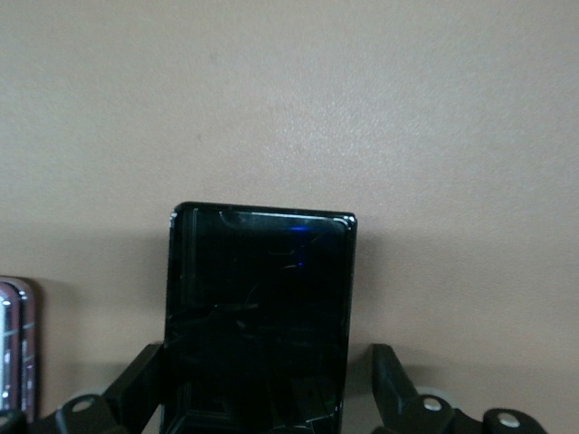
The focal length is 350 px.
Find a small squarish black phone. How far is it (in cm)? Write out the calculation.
Pixel: (260, 280)
Edge pixels: (166, 317), (349, 327)
Size in the image = √((349 - 166)² + (327 - 317)²) = 183 px
Real size ≈ 6.8 cm
Depth = focal length × real size / size in the image = 350 × 6.8 / 183 = 13.0 cm
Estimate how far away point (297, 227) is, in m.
0.127
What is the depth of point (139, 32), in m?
0.137
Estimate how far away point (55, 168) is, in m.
0.143
